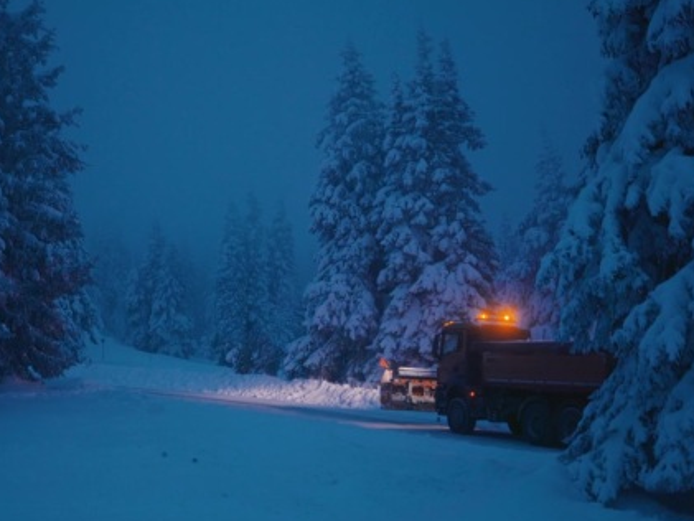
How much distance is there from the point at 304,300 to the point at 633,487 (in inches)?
932

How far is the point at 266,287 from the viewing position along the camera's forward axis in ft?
200

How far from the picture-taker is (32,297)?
18781mm

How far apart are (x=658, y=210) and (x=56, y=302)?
19325mm

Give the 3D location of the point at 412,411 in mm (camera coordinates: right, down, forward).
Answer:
(2383, 5560, 25900)

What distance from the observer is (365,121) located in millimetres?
33224

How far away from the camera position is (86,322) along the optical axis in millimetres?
27426

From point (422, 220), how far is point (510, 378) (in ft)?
38.3

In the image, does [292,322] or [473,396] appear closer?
[473,396]

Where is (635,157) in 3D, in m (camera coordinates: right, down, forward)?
(3.71, -1.33, 9.59)

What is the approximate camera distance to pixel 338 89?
1334 inches

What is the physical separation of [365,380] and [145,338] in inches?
1842

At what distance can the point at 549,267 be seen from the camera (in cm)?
1044

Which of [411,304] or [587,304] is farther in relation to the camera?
[411,304]

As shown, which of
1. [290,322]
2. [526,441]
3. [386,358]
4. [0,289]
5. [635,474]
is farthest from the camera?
[290,322]

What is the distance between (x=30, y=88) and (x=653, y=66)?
1724 cm

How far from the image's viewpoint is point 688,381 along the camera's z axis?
361 inches

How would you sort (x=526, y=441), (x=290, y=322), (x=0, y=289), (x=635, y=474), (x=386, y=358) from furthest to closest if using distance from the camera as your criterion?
(x=290, y=322)
(x=386, y=358)
(x=526, y=441)
(x=0, y=289)
(x=635, y=474)

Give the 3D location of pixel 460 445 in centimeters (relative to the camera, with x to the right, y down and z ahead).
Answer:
(244, 404, 1541)

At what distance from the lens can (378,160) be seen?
33.4 m

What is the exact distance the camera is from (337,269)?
32221mm

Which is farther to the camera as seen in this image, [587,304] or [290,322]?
[290,322]

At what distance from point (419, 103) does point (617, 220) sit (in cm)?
2236
